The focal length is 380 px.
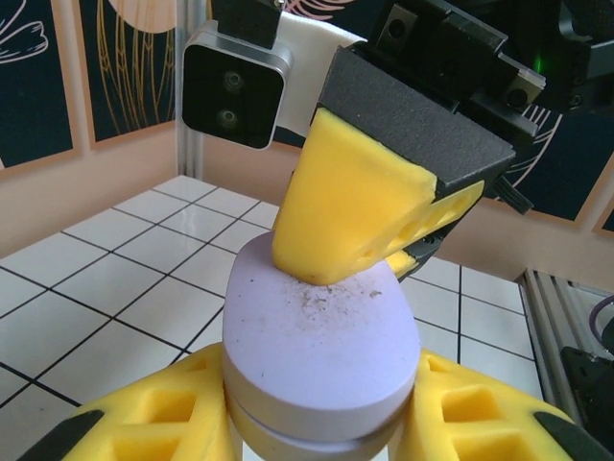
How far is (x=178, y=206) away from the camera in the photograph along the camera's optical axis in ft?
2.300

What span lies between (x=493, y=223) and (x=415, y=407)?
71.5 cm

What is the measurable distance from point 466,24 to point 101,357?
43.3cm

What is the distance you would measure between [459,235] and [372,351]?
2.359ft

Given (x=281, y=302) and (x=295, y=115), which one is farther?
(x=295, y=115)

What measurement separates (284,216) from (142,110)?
2.311 feet

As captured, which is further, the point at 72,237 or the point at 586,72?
the point at 72,237

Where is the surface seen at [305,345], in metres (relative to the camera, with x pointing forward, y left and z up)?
(0.067, 0.000, -0.020)

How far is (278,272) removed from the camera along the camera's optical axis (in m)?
0.085

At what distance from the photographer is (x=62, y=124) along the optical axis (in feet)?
1.793

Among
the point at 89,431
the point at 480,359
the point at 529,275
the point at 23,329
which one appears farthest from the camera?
the point at 529,275

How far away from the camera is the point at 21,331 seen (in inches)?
16.10

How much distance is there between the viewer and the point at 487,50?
111 millimetres

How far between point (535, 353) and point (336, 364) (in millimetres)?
560

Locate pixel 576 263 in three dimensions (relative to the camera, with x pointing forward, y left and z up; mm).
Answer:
(675, -487, -56)

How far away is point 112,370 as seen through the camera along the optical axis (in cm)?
38.7

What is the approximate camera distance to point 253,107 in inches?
6.27

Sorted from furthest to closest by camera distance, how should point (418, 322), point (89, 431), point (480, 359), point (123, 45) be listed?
point (123, 45)
point (418, 322)
point (480, 359)
point (89, 431)

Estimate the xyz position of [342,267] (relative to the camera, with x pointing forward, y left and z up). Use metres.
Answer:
(0.084, -0.008, -0.008)

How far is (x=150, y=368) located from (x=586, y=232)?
27.99 inches

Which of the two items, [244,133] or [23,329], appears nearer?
[244,133]

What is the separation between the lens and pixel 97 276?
50.3 cm

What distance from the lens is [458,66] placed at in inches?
4.60
